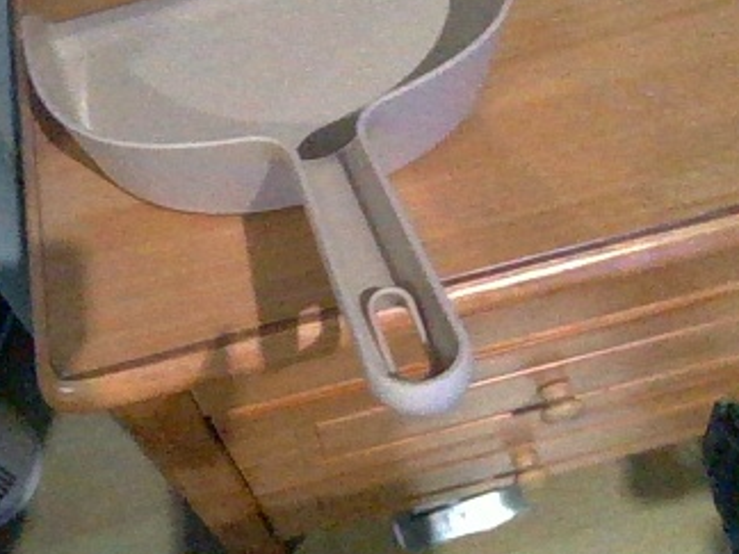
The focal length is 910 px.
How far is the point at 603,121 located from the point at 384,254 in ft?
0.482

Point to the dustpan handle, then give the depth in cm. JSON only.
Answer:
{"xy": [379, 270], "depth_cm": 30.4}

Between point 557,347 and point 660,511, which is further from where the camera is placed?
point 660,511

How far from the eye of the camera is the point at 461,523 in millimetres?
784

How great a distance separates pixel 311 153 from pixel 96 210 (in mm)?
100

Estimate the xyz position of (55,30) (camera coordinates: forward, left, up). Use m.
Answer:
(0.443, 0.159, 0.125)

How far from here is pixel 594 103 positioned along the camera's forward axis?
0.409 metres

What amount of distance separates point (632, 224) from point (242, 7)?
0.218 metres

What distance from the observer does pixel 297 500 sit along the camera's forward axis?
0.604 metres

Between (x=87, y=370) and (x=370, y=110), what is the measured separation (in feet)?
0.503

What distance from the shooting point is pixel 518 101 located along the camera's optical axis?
1.356 feet

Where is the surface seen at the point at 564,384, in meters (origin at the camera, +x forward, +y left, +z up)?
(0.512, -0.104, -0.058)

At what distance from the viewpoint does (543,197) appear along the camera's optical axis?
15.27 inches

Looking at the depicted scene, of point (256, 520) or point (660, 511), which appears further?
point (660, 511)

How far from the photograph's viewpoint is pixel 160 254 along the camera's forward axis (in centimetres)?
38.5

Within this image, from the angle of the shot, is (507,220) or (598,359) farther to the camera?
(598,359)

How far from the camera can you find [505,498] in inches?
31.22

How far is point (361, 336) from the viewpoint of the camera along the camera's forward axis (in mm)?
270
